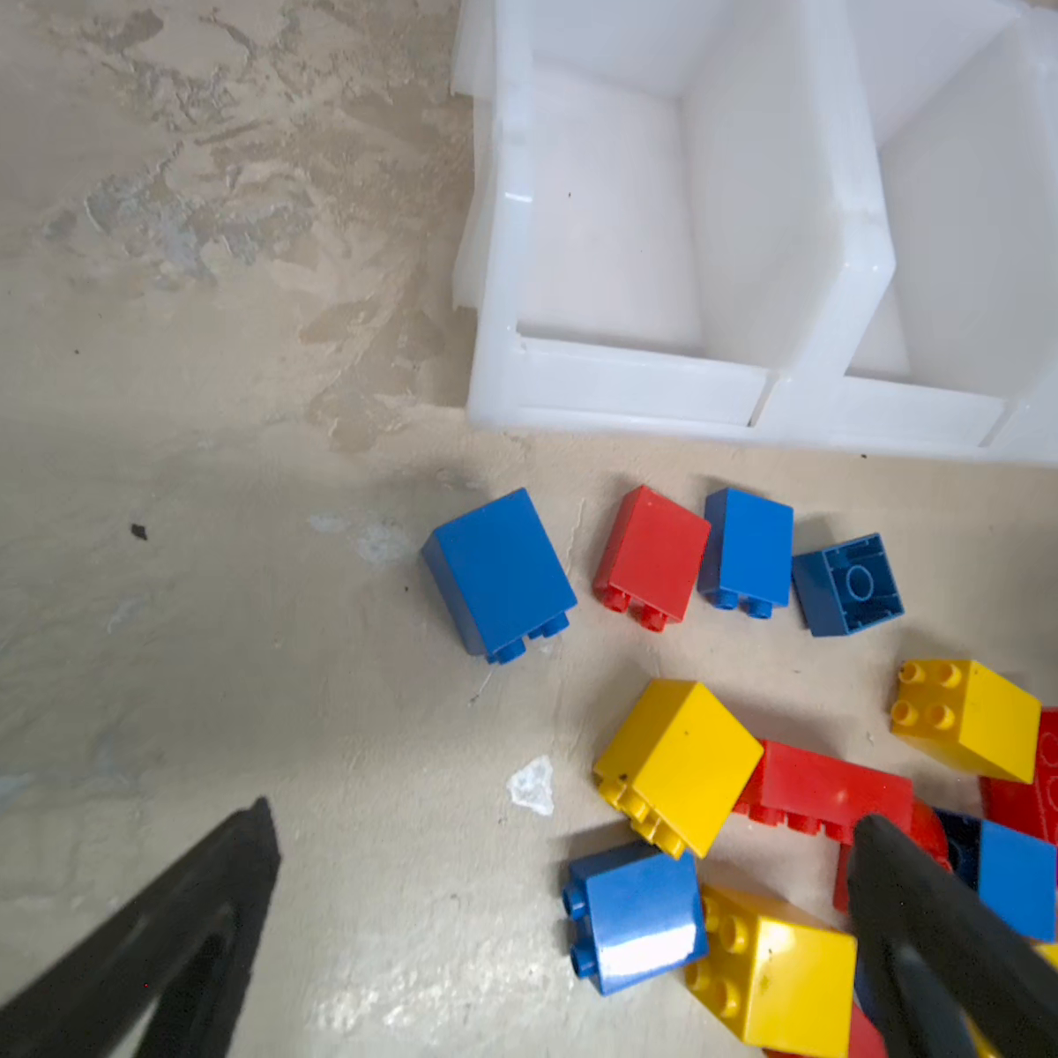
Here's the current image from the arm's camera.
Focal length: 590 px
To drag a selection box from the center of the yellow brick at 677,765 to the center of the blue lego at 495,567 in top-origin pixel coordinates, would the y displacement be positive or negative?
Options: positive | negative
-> negative
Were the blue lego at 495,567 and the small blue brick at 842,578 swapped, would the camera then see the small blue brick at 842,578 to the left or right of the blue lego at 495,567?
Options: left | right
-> left
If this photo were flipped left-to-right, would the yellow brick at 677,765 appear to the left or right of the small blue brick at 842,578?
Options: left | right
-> right
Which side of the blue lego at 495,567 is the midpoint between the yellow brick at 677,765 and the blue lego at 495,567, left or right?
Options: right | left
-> right
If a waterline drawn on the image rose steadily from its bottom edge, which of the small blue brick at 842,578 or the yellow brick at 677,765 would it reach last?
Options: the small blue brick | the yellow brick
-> the small blue brick
